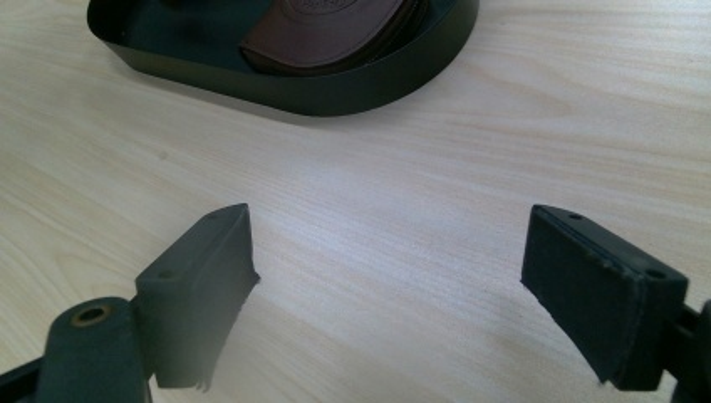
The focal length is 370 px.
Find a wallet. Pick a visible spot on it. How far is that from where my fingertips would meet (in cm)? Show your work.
Where the fingertips would meet: pixel (383, 222), depth ≈ 11.2 cm
Wallet: pixel (336, 26), depth ≈ 18.4 cm
Forward = object depth - fingertip depth = 18.4 - 11.2 = 7.2 cm
Right of the fingertips ≈ -1.8 cm
Down from the fingertips ≈ -9.5 cm
Straight-line distance = √(forward² + right² + down²) = √(7.2² + (-1.8)² + (-9.5)²) = 12.1 cm
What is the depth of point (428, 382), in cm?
13.2
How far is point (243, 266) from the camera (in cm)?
9.3
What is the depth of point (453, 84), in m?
0.186
